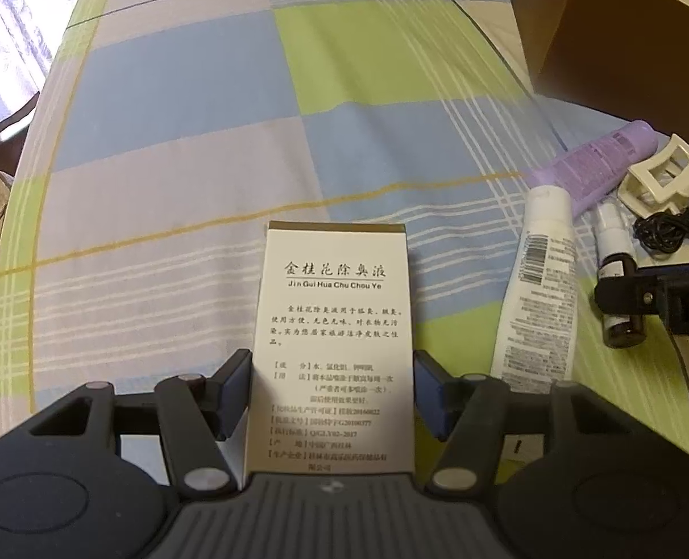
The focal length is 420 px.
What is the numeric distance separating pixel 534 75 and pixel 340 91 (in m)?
0.15

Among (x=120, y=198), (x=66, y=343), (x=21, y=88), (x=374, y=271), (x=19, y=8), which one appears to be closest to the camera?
(x=374, y=271)

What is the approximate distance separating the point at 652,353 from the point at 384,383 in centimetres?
17.2

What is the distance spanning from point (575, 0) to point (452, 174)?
14.7 centimetres

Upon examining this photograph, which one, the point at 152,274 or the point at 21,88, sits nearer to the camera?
the point at 152,274

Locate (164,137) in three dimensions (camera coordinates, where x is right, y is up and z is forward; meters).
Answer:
(-0.115, 0.090, 0.242)

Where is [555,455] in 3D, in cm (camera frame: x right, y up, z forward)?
(3.8, -3.2, 6.4)

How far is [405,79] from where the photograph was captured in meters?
0.27

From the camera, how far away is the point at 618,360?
0.19 m

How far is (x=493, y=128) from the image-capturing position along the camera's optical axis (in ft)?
0.84

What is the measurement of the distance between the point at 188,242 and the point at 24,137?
1.63 metres

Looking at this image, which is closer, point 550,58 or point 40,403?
point 40,403

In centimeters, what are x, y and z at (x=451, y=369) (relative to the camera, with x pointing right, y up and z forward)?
(4.9, -4.2, 18.9)

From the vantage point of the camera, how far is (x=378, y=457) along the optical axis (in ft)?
0.41

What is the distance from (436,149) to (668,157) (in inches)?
6.69

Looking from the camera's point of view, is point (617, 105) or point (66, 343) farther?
point (617, 105)

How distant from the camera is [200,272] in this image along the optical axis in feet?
0.67

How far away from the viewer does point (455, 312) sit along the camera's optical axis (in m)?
0.20

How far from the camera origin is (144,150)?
0.24 meters

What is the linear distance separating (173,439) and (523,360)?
0.16 metres

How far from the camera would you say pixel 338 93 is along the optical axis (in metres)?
0.26

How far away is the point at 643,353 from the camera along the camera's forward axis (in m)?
0.19

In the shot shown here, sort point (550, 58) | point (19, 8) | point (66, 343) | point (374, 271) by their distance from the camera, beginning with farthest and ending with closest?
1. point (19, 8)
2. point (550, 58)
3. point (66, 343)
4. point (374, 271)
